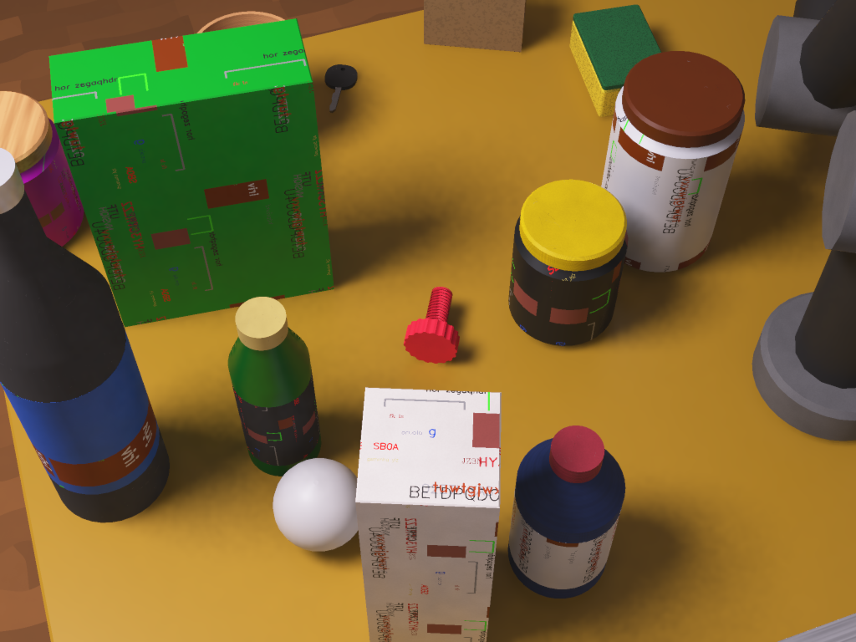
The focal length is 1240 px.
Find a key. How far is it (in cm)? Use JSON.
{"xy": [339, 81], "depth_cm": 105.2}
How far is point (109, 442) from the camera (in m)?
0.744
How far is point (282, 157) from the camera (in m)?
0.803
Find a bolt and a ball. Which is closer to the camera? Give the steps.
Bolt: pixel (434, 331), depth ≈ 85.9 cm
Ball: pixel (317, 505), depth ≈ 76.2 cm
Depths: 76.2 < 85.9
Closer to the camera: ball
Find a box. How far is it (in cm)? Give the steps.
Location: (429, 512)
Opposite edges: (357, 514), (498, 518)
Span in the image = sqrt((498 - 357)^2 + (518 - 514)^2) = 141 px
Actual span ≈ 7.1 cm
Distance = focal length * actual span / span in the image = 1240 * 7.1 / 141 = 62.4 cm
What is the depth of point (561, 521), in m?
0.708
